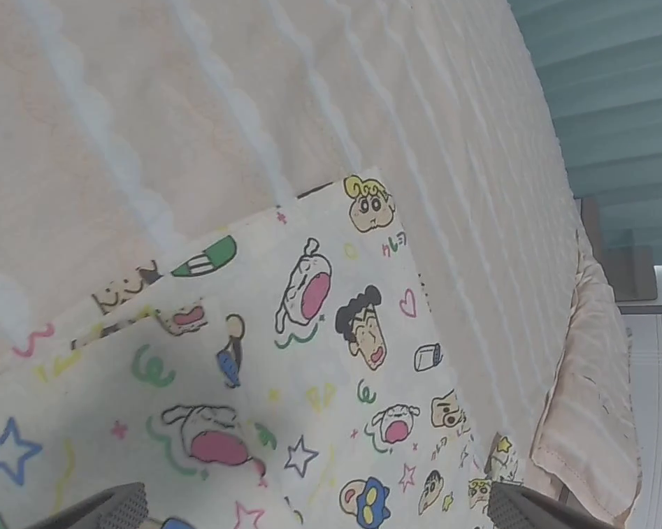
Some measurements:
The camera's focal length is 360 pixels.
**Question:** Guess how far point 151,323 is from the lens.
A. 289 mm
B. 148 mm
C. 76 mm
D. 564 mm
**Answer:** B

**Question:** Between point 328,119 and point 101,150, how far is it?
A. 586 mm
B. 303 mm
C. 157 mm
D. 1132 mm
**Answer:** C

**Question:** What's the distance to point 462,27 from the camera position?
A. 781 mm
B. 508 mm
**Answer:** B

**Question:** I'm wondering how far point 571,376 is from point 190,417.
A. 777 mm
B. 456 mm
**Answer:** A

**Question:** Does the camera see point 101,150 from a shorter distance than point 328,119?
A. No
B. Yes
**Answer:** B

**Question:** I want the one farther from the camera, point 495,80 or point 190,417.
A. point 495,80
B. point 190,417
**Answer:** A

**Question:** Point 571,376: more than 500 mm from the lens or not?
A. Yes
B. No
**Answer:** A

